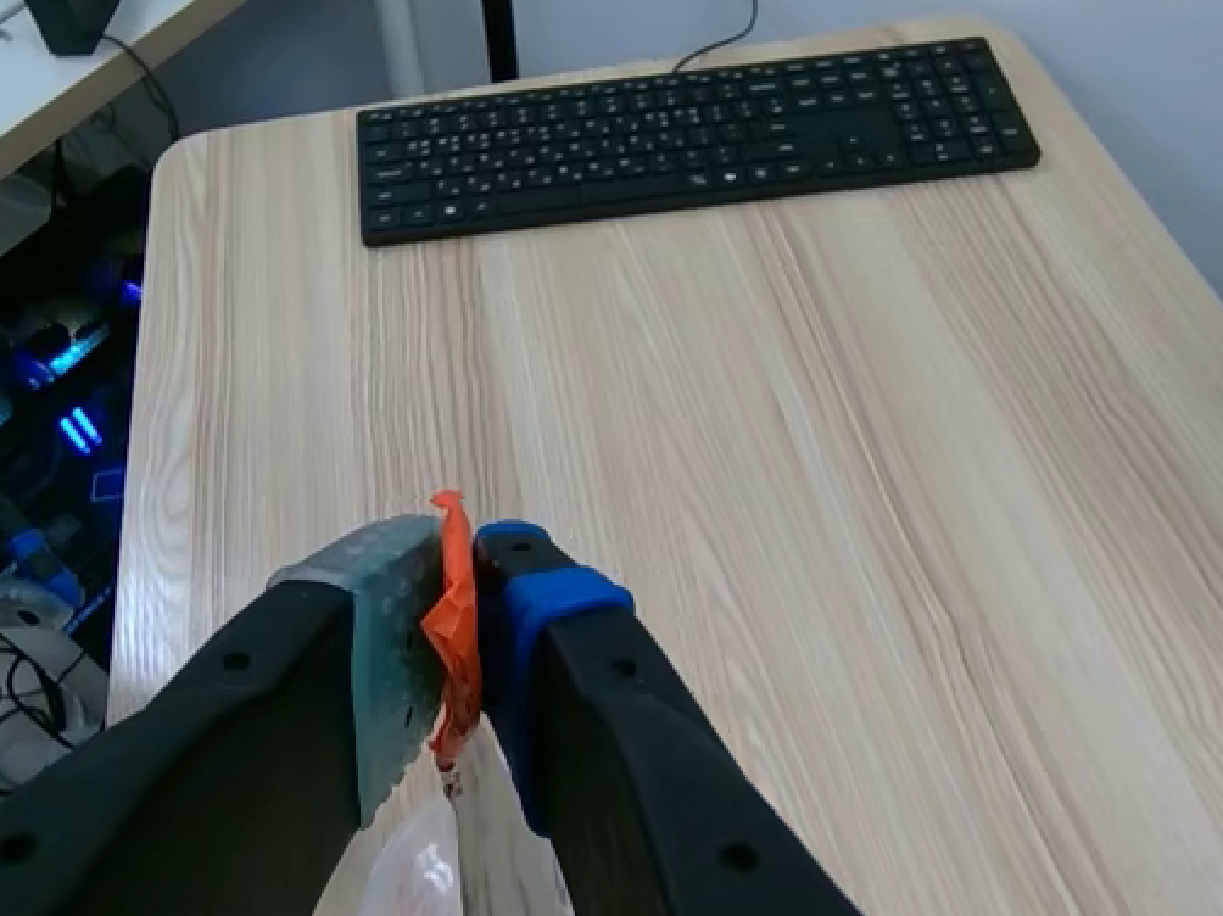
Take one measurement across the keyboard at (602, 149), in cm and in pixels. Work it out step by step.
True size: about 41.7 cm
Edge pixels: (358, 178), (1013, 101)
Size in the image = sqrt((1013 - 358)^2 + (178 - 101)^2) = 660 px
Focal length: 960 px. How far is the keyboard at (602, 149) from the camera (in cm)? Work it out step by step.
Distance from the camera = focal length * true size / size in the image = 960 * 41.7 / 660 = 60.7 cm
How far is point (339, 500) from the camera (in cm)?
48.4
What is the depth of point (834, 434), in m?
0.486
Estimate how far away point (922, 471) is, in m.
0.471
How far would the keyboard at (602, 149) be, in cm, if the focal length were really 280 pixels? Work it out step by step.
Distance from the camera = focal length * true size / size in the image = 280 * 41.7 / 660 = 17.7 cm
